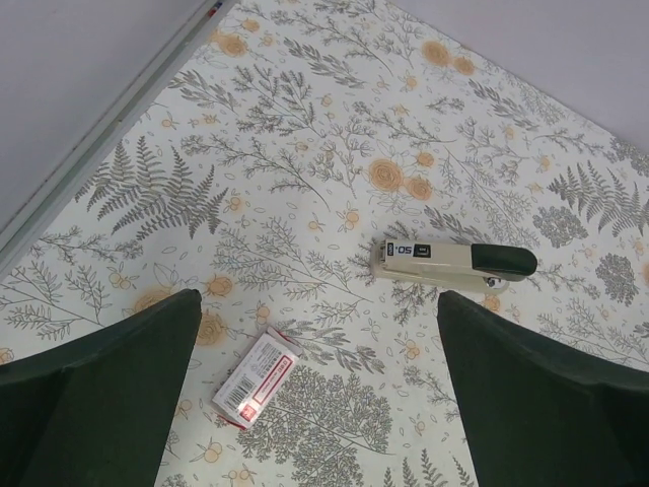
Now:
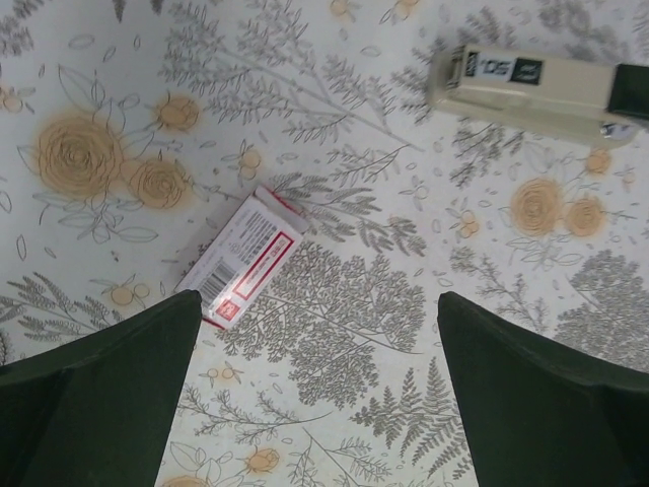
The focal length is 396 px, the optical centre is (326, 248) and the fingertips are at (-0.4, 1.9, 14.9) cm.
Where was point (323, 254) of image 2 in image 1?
[313, 374]
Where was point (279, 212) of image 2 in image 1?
[282, 342]
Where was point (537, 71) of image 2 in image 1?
[428, 250]
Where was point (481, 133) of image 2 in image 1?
[409, 289]
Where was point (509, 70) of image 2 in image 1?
[412, 251]
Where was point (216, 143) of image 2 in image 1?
[242, 302]
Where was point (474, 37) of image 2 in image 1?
[393, 235]
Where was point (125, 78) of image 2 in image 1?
[190, 268]
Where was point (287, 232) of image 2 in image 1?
[288, 355]
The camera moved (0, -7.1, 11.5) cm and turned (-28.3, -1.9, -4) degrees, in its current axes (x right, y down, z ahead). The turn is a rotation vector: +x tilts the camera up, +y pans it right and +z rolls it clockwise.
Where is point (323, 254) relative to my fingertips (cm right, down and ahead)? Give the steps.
In image 1: (313, 374)
Lens distortion: small
Without the rotation = (313, 374) rotated by (28.3, 1.9, 4) degrees = (325, 173)
Shift in y = 173 - 254 = -81 px
Pixels from centre = 173 - 248 = -75 px
Depth = (focal length * move down - pixels from centre * move ahead) / shift = (396 * (-7.1) - (-75) * 11.5) / (-81) = (-2811.6 - (-862.5)) / (-81) = -1949.1 / (-81) = 24.1 cm
Right of the camera = (x - centre x) * depth / focal length = (323 - 326) * 24.1 / 396 = -0.2 cm
Down from the camera = (y - centre y) * depth / focal length = (254 - 248) * 24.1 / 396 = 0.4 cm
From the fingertips = (right, down, depth) - fingertips = (-0.2, 0.4, 24.1) - (-0.4, 1.9, 14.9) = (0.2, -1.5, 9.2) cm
Between the fingers? no
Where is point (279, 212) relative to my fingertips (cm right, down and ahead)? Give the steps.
In image 1: (282, 342)
Lens distortion: small
Without the rotation = (282, 342) rotated by (28.3, 1.9, 4) degrees = (296, 140)
Shift in y = 140 - 212 = -72 px
Pixels from centre = 140 - 248 = -108 px
Depth = (focal length * move down - pixels from centre * move ahead) / shift = (396 * (-7.1) - (-108) * 11.5) / (-72) = (-2811.6 - (-1242)) / (-72) = -1569.6 / (-72) = 21.8 cm
Right of the camera = (x - centre x) * depth / focal length = (279 - 326) * 21.8 / 396 = -2.6 cm
Down from the camera = (y - centre y) * depth / focal length = (212 - 248) * 21.8 / 396 = -2.0 cm
From the fingertips = (right, down, depth) - fingertips = (-2.6, -2.0, 21.8) - (-0.4, 1.9, 14.9) = (-2.2, -3.9, 6.9) cm
Between the fingers? no
